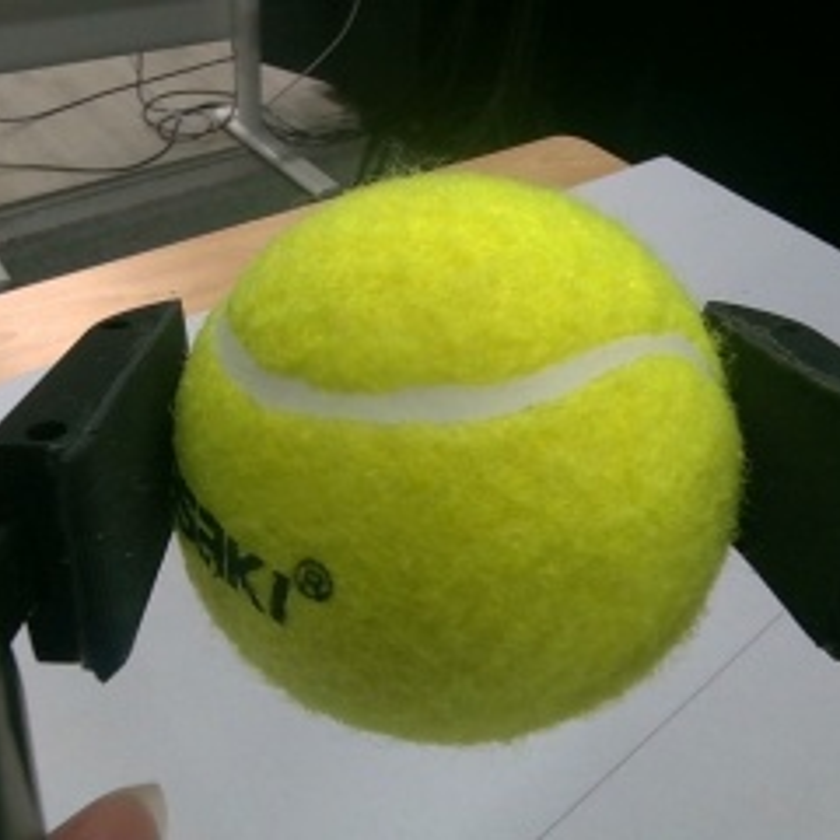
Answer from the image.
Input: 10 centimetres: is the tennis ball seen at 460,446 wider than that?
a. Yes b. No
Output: b
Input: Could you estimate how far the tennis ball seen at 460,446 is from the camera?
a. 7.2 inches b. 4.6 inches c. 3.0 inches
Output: c
